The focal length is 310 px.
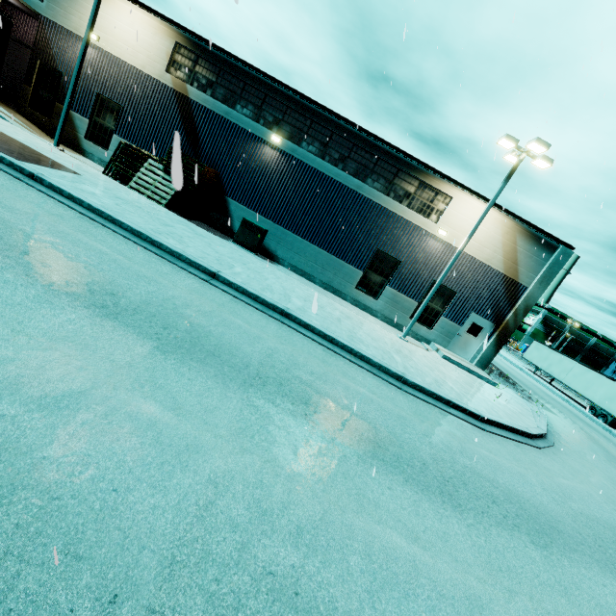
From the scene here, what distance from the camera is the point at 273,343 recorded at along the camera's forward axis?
726cm

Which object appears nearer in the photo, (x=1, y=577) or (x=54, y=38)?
(x=1, y=577)

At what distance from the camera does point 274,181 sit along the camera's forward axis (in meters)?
16.4

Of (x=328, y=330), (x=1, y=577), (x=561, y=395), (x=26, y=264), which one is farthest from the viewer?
(x=561, y=395)

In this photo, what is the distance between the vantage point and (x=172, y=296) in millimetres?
6781

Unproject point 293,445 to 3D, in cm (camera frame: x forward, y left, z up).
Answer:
(441, 21, -196)

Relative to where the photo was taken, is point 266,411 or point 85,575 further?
point 266,411

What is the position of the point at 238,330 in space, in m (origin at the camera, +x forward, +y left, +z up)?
(6.90, 1.56, -0.51)

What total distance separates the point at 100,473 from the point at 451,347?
1795 centimetres

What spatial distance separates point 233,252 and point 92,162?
444 inches

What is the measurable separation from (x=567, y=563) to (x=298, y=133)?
17.9 metres

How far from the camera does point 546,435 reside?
12.7m

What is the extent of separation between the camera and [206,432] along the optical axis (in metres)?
3.80

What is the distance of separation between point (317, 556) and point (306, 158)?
16530 mm

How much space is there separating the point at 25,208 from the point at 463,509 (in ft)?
35.8

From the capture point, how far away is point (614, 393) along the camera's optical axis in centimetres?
2700

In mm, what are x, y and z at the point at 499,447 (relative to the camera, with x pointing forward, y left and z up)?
(8891, -5515, -4015)

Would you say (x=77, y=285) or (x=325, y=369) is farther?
(x=325, y=369)

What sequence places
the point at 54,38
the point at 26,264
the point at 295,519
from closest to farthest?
the point at 295,519 < the point at 26,264 < the point at 54,38

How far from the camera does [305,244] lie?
17.0 metres

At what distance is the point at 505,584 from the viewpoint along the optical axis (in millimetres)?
4098

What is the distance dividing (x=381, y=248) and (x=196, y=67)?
1329 cm

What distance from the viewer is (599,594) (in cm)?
497
